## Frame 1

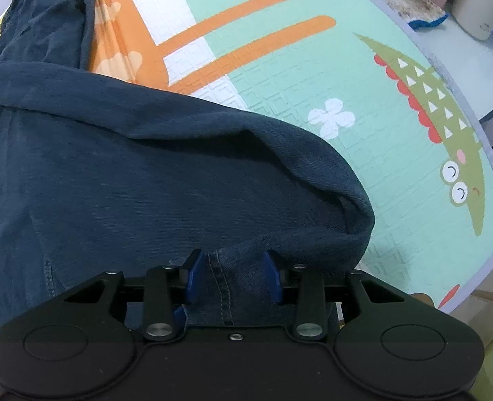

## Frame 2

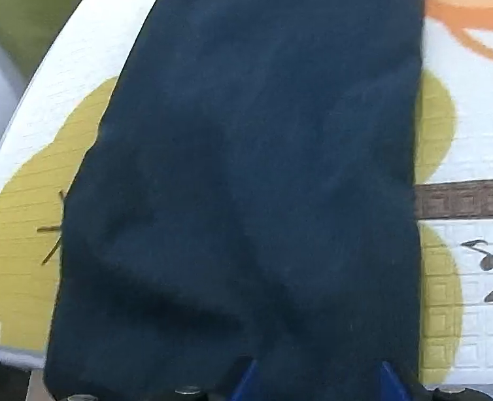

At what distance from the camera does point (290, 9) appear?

The camera is 15.6 in from point (290, 9).

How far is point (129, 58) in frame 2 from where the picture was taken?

Its depth is about 17.6 in.

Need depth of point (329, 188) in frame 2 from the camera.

Somewhere near 11.4 in.

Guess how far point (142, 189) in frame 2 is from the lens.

Its depth is about 14.1 in.

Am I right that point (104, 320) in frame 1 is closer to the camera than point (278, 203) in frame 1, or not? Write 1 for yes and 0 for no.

1

